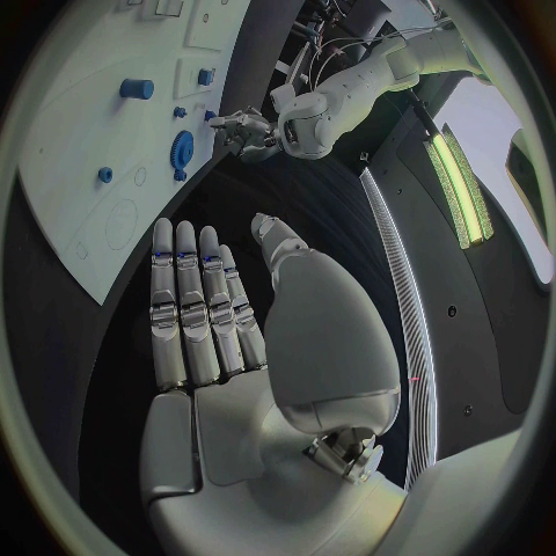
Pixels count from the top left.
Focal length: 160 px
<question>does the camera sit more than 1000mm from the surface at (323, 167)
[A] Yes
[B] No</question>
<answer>A</answer>
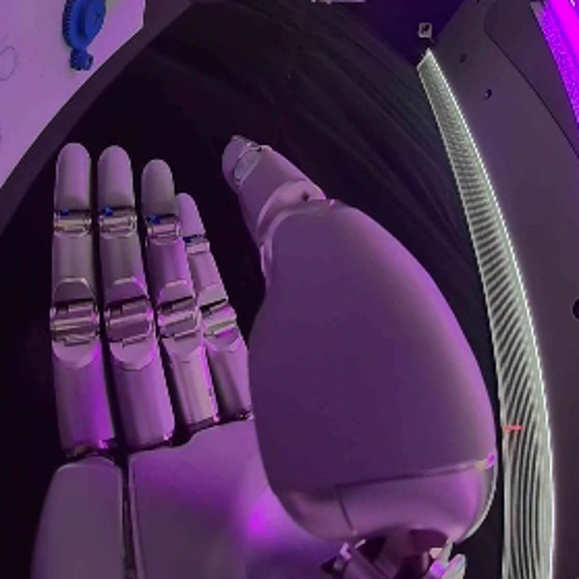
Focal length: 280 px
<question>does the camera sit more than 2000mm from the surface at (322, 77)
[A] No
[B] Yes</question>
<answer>A</answer>
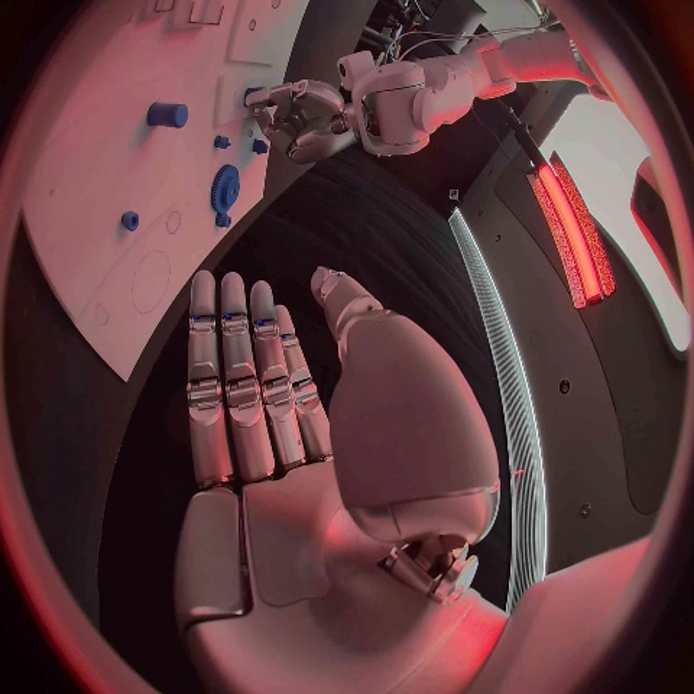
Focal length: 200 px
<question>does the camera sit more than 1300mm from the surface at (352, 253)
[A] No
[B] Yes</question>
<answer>A</answer>
